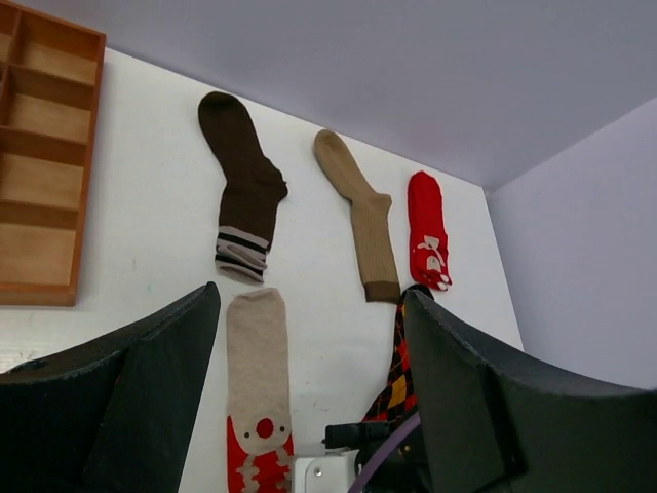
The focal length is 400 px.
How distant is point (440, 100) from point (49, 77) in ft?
1.879

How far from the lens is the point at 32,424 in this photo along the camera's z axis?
5.7 cm

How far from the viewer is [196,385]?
12.5 cm

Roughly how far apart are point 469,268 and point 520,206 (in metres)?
0.229

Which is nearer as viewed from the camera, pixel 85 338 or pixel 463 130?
pixel 85 338

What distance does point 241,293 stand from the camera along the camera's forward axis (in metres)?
0.529

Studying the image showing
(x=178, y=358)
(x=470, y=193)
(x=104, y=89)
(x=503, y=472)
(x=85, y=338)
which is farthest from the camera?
(x=470, y=193)

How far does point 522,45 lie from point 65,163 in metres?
0.647

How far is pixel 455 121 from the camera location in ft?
2.444

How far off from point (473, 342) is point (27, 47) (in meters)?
0.632

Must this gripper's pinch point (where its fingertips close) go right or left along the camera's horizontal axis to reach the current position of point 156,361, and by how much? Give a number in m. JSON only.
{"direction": "left", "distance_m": 0.035}

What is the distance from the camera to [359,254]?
65.6 cm

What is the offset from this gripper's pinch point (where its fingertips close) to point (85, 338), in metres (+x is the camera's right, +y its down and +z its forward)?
(-0.247, 0.076, 0.267)

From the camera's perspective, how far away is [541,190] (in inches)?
34.43

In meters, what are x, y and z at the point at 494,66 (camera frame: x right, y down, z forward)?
(0.265, -0.290, 0.631)

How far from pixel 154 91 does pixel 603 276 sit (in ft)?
2.711

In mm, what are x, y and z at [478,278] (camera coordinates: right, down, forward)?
(308, 60, 813)

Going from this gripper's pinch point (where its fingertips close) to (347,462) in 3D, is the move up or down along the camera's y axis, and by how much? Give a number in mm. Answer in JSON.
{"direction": "down", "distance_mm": 157}

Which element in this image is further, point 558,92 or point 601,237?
point 601,237

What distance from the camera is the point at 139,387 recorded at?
0.288ft

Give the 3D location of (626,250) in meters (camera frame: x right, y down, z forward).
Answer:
(0.538, 0.002, 0.713)

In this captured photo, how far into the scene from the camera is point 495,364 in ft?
0.263

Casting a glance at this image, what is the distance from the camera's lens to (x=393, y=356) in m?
0.616

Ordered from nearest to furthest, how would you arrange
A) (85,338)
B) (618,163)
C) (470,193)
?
(85,338) → (618,163) → (470,193)

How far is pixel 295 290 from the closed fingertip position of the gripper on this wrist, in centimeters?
42.7

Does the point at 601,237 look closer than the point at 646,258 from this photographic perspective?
No

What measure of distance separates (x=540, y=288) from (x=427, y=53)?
1.749 feet
